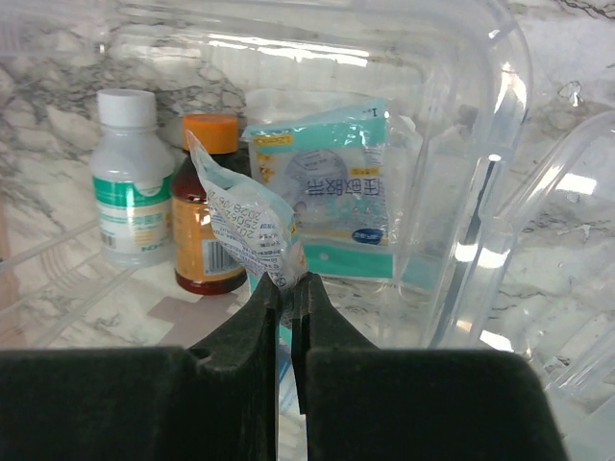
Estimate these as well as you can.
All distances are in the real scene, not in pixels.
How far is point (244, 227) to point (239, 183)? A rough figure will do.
Roughly 20 mm in a straight line.
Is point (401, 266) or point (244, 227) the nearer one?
Point (244, 227) is nearer.
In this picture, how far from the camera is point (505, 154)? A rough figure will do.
Its depth is about 194 mm.
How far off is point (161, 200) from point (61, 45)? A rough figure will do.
That's roughly 118 mm.
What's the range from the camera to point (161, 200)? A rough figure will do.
I'd estimate 218 mm.
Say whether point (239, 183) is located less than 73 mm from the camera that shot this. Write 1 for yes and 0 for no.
0
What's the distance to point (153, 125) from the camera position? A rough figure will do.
Point (153, 125) sits about 208 mm away.
